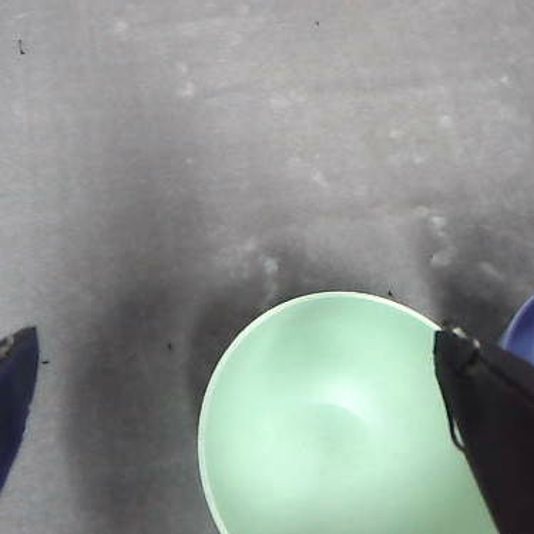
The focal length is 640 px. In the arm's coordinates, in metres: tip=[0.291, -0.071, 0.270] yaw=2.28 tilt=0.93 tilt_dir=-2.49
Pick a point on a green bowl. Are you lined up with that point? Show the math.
Green bowl: pixel (331, 456)
Where the gripper would land if lowered vertically: (209, 501)
Gap right in the image ≈ 0.070 m
Gap up in the image ≈ 0.034 m
Image right, in the arm's axes = (cos(yaw), sin(yaw)) = (cos(2.28), sin(2.28)) = (-0.651, 0.759)
Image up, in the arm's axes = (-sin(yaw), cos(yaw)) = (-0.759, -0.651)
Move = gap right * image right + gap up * image up = 0.070 * (-0.651, 0.759) + 0.034 * (-0.759, -0.651) = (-0.071, 0.031) m
Goal = tip + move = (0.291, -0.071) + (-0.071, 0.031) = (0.220, -0.040) m
Length of the move = sqrt((-0.071)^2 + 0.031^2) = 0.077 m
Lined up (within 0.02 m)? 0.077 >= 0.02, so no
